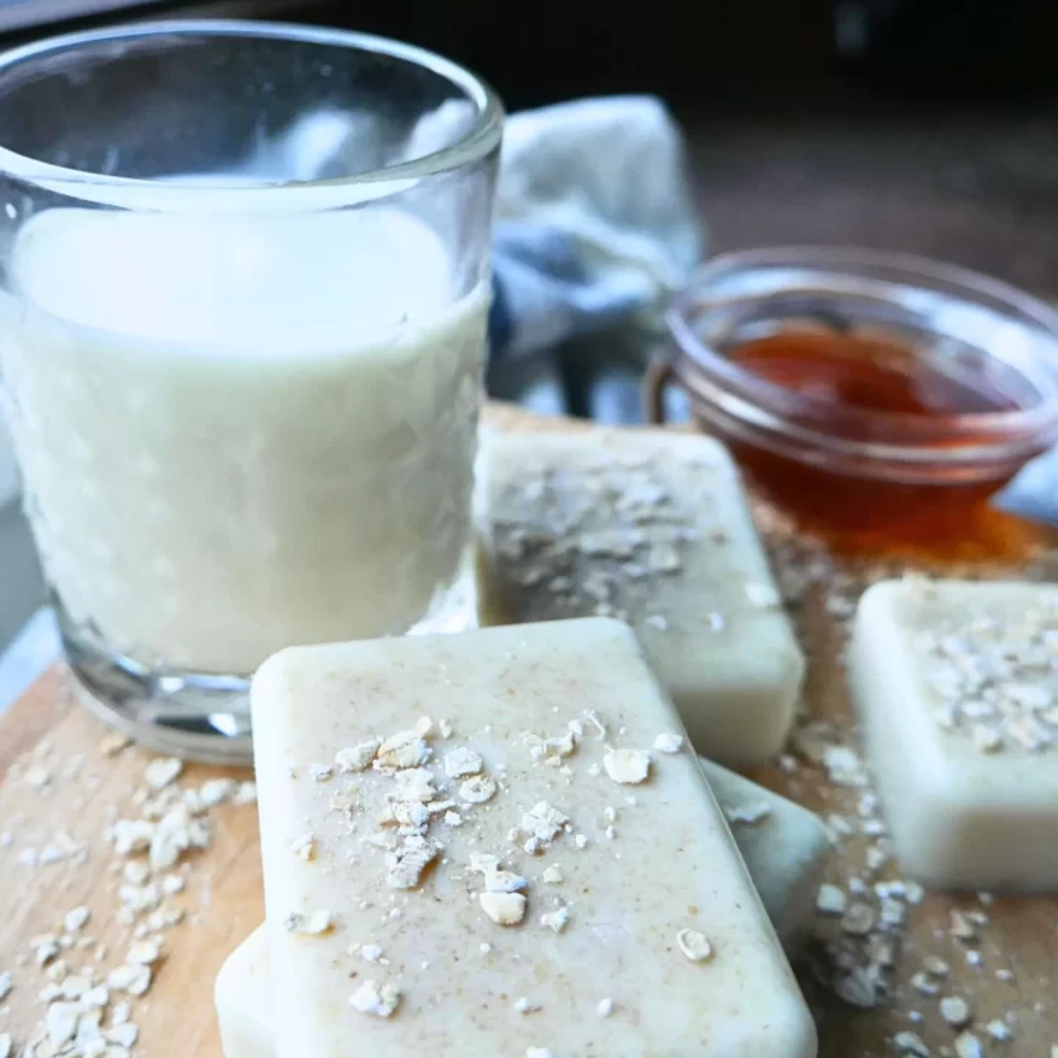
Checking: how far is the honey at <873, 497> from my camera right now? A rough figure will do. Answer in a sentence.
Answer:
The distance between the camera and the honey at <873, 497> comes out to 35 centimeters.
Checking: how far is the creamy white soap at <648, 569> from my camera right now? A rough figure will do. Answer in a sentence.
Answer:
The distance between the camera and the creamy white soap at <648, 569> comes out to 31 centimeters.
Checking: how far is pixel <190, 407> from my camera right now? A rough figure will do. Answer in a sentence.
Answer:
The distance between the camera and pixel <190, 407> comes out to 26 centimeters.
Checking: how far is the white cloth at <589, 219> from my camera right now? A rough figure will do. Answer in a sentence.
Answer:
The distance between the camera and the white cloth at <589, 219> comes out to 46 centimeters.
Checking: how far is the soap bar at <503, 857> from my camera right now? A rough figure will do. Answer in a sentence.
Answer:
The distance between the camera and the soap bar at <503, 857> comes out to 24 centimeters.
Checking: how far is pixel <50, 375> from my camera right now? A rough figure will do. Answer in a sentence.
Answer:
The distance between the camera and pixel <50, 375> comes out to 27 centimeters.
Tell me how far into the scene pixel <1011, 309> sits, measured from the camera. A rough figure will do. Answer in a sentence.
Answer:
The depth of pixel <1011, 309> is 39 centimeters.
